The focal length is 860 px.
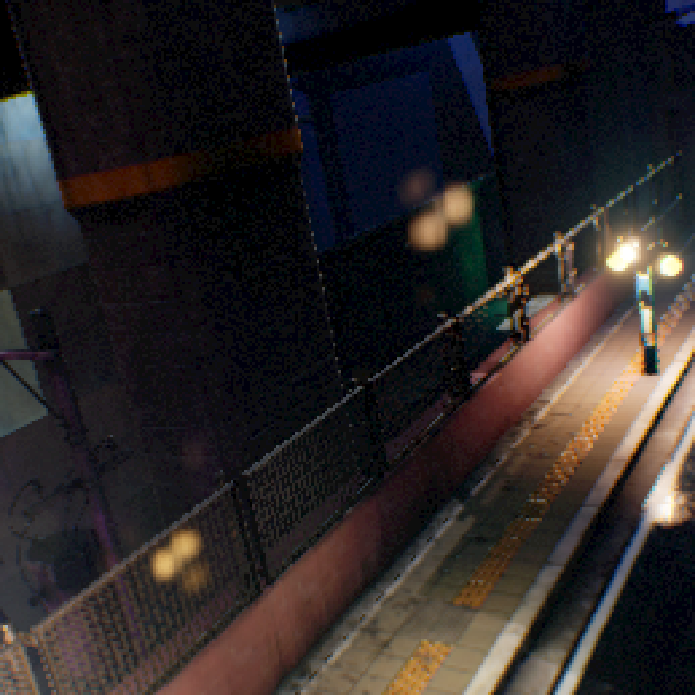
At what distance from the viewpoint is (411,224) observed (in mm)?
39955

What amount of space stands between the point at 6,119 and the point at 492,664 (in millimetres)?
16113

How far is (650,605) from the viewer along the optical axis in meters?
8.98

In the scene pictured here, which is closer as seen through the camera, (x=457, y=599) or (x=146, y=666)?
(x=146, y=666)

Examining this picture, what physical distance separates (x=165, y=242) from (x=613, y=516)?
641cm

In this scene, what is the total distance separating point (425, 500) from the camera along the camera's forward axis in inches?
436

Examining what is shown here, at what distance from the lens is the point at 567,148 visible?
21495 mm

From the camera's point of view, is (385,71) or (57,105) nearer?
(57,105)

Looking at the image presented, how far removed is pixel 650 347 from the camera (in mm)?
14680

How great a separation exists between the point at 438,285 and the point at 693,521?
106 ft

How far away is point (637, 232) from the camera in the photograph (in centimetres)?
2014

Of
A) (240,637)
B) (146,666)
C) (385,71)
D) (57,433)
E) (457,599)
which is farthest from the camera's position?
(385,71)

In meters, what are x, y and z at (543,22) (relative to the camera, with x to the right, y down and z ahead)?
(4.30, -7.17, 20.21)

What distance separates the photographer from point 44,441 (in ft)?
63.5

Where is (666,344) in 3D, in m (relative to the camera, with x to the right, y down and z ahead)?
(5.78, 0.03, 16.20)

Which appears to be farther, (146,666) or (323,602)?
(323,602)

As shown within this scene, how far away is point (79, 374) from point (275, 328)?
35.3 ft

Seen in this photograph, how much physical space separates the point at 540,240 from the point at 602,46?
33002 millimetres

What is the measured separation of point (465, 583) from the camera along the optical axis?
9.55 m

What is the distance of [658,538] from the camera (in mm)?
10220

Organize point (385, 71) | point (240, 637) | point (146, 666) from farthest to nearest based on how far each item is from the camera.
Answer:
1. point (385, 71)
2. point (240, 637)
3. point (146, 666)

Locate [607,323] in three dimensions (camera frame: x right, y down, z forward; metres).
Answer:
(5.25, -0.41, 18.06)

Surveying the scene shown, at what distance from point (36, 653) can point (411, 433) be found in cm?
579
